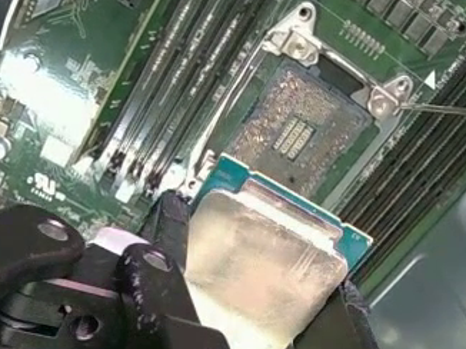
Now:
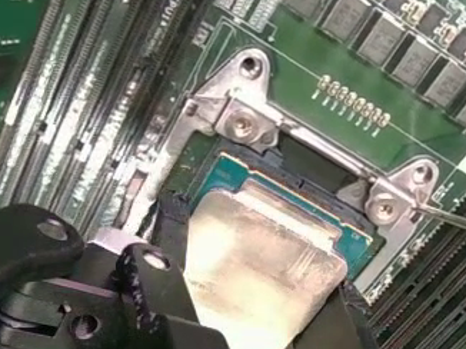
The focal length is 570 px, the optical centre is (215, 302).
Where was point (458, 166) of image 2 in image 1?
[424, 81]
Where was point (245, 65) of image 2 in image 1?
[301, 12]
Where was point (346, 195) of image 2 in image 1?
[356, 96]
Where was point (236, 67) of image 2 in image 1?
[296, 13]
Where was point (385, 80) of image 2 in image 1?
[382, 25]
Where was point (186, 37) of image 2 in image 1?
out of view
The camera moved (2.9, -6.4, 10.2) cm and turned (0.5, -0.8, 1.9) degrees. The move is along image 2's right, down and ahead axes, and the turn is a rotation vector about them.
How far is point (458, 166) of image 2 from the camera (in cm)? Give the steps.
In image 1: (424, 81)
Lens distortion: small
With the camera's turn undone = (424, 81) rotated by (-0.5, 0.8, -1.9) degrees = (425, 79)
Disparity in y = 79 − 166 = -87 px
Pixels from centre = 79 − 302 = -223 px
Depth = (focal length × move down − pixels from centre × move ahead) ÷ disparity = (570 × (-6.4) − (-223) × 10.2) ÷ (-87) = (-3648 − (-2274.6)) ÷ (-87) = -1373.4 ÷ (-87) = 15.8 cm
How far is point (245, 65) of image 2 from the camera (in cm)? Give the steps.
In image 1: (301, 12)
Lens distortion: small
With the camera's turn undone = (301, 12) rotated by (-0.5, 0.8, -1.9) degrees = (299, 15)
Disparity in x = 299 − 245 = 54 px
Pixels from centre = 299 − 215 = 84 px
Depth = (focal length × move right − pixels from centre × move ahead) ÷ disparity = (570 × 2.9 − 84 × 10.2) ÷ 54 = (1653 − 856.8) ÷ 54 = 796.2 ÷ 54 = 14.7 cm
